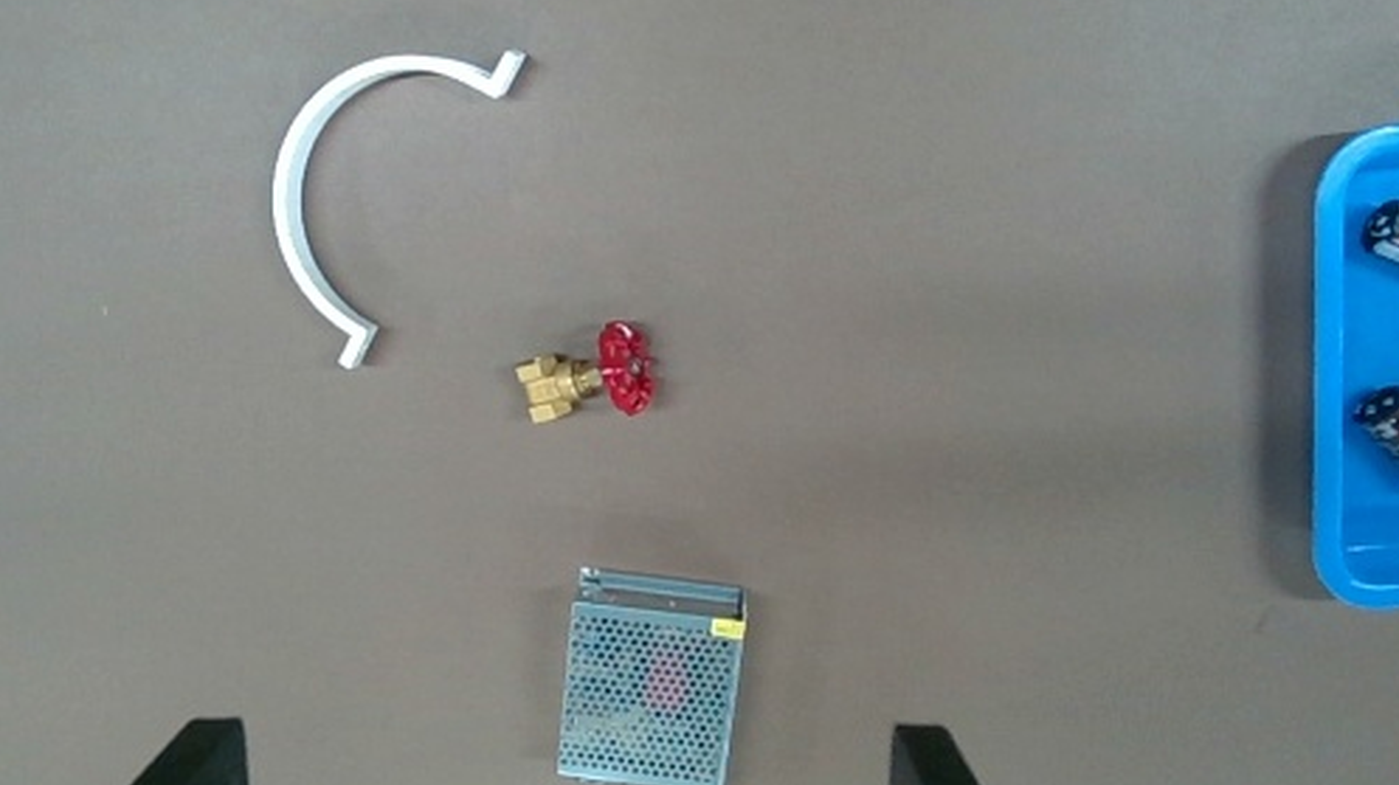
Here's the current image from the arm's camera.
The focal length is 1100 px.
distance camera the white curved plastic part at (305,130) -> approximately 60 cm
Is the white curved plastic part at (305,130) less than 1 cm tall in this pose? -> no
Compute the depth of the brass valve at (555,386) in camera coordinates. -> approximately 61 cm
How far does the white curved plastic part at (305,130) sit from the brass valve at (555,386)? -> approximately 20 cm
